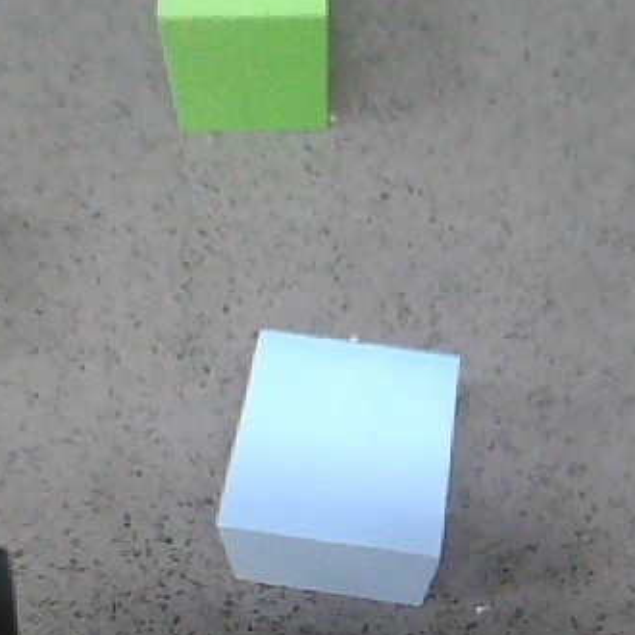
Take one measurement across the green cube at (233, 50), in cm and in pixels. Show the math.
Physical size ≈ 6.1 cm
Endpoints: (164, 50), (330, 50)
Size in pixels = 330 - 164 = 166 px
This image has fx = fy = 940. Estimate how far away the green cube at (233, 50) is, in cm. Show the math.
Depth = focal length * physical size / size in pixels = 940 * 6.1 / 166 = 34.5 cm
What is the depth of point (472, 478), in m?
0.32
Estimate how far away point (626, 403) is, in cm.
33.5
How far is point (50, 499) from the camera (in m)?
0.32
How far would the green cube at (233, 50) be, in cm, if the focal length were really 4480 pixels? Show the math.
Depth = focal length * physical size / size in pixels = 4480 * 6.1 / 166 = 164.6 cm
